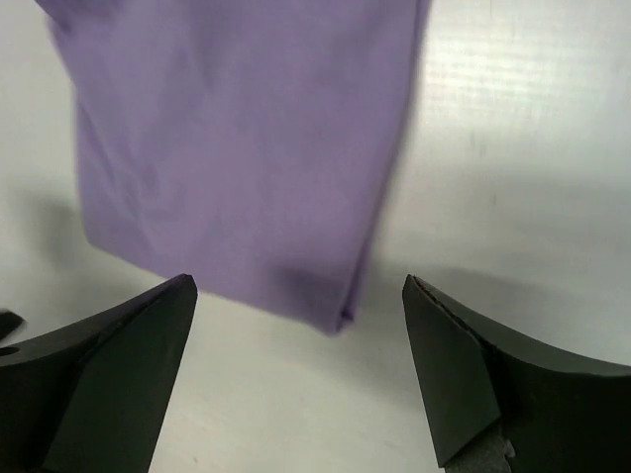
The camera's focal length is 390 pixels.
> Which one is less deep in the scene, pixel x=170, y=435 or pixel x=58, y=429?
pixel x=58, y=429
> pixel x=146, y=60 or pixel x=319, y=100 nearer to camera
pixel x=319, y=100
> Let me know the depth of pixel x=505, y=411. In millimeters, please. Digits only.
72
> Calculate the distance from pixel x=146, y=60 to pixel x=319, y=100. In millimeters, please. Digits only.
120
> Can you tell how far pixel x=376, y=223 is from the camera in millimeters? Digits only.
202
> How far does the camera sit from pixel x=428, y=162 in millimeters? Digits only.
185
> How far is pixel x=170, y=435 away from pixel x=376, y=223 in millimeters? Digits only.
257
